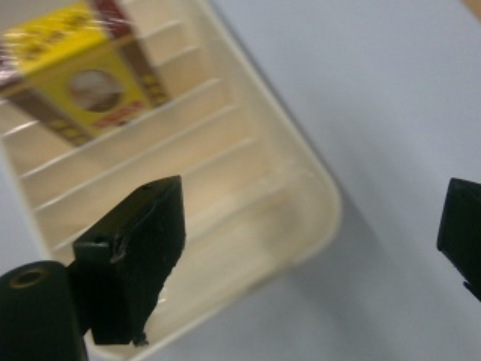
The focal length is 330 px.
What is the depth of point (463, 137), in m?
0.270
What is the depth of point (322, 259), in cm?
23.5
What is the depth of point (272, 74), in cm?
27.6
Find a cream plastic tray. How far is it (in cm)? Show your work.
Pixel: (220, 139)
Edges: (42, 236), (271, 95)
Size in the image = √((271 - 42)² + (236 - 95)²) = 269 px
Actual size ≈ 14.5 cm
Depth = focal length × actual size / size in the image = 330 × 14.5 / 269 = 17.8 cm
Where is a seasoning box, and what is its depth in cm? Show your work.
Pixel: (65, 65)
Edges: (11, 102), (135, 40)
Size in the image = √((135 - 11)² + (102 - 40)²) = 139 px
Actual size ≈ 5.5 cm
Depth = focal length × actual size / size in the image = 330 × 5.5 / 139 = 13.1 cm
